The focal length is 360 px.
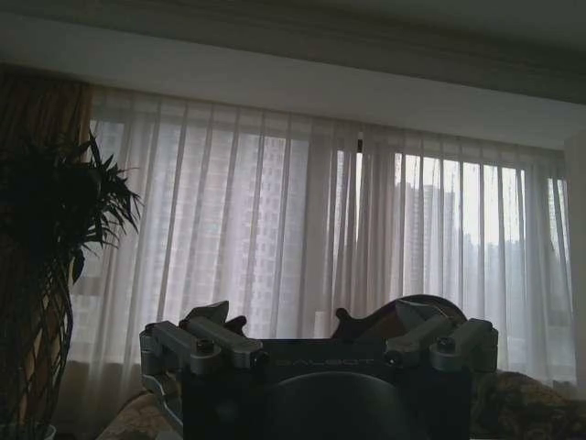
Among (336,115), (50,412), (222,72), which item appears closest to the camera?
(50,412)

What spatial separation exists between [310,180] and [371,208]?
515mm

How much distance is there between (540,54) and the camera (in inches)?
78.75

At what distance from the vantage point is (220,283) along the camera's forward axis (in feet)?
8.160

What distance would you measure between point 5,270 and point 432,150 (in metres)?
3.087

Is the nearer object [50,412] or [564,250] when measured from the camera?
[50,412]

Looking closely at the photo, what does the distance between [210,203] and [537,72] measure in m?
2.163

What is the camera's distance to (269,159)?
2.670 m

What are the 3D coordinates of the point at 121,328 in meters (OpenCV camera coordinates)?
(-1.144, 0.691, 2.370)

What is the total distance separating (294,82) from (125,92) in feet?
4.169

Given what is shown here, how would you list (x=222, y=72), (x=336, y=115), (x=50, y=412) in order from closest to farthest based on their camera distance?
1. (x=50, y=412)
2. (x=222, y=72)
3. (x=336, y=115)

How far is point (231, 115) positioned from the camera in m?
2.672

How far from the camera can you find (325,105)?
243.6 cm

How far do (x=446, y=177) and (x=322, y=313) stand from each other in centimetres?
147.4

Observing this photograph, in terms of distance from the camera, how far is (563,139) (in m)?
2.614

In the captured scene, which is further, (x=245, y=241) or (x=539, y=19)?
(x=245, y=241)

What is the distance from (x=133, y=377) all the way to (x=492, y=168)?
3119 mm

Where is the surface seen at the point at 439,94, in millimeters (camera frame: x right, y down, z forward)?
(853, -756, 2100)

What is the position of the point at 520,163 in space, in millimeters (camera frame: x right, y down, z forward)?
(1906, -509, 3015)

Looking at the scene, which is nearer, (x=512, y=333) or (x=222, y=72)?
(x=222, y=72)

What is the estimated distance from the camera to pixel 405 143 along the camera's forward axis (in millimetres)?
2890

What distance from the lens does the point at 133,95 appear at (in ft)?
8.393

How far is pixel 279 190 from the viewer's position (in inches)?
104.29
